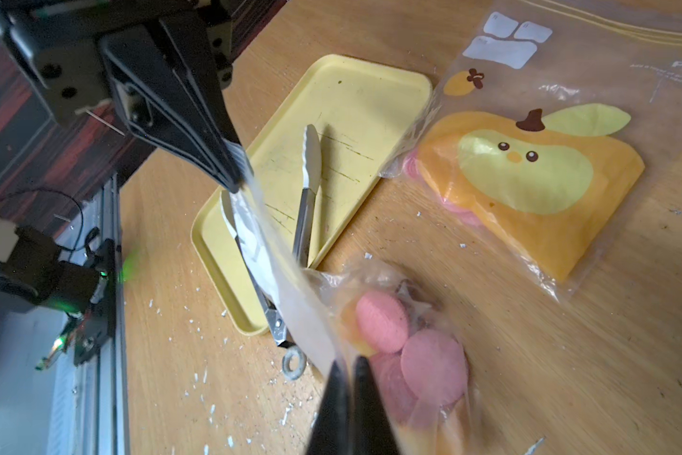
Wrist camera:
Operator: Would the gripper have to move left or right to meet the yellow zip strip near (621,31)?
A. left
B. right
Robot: B
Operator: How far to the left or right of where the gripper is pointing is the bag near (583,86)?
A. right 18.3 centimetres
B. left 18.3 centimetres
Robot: A
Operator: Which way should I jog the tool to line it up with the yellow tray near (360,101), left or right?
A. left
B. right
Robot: B
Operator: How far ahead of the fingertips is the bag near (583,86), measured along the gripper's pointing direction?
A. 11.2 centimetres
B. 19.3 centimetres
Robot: B
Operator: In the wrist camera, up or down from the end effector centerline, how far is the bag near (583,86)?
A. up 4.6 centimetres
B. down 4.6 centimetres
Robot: A
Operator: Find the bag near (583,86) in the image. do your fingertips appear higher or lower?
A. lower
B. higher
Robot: A
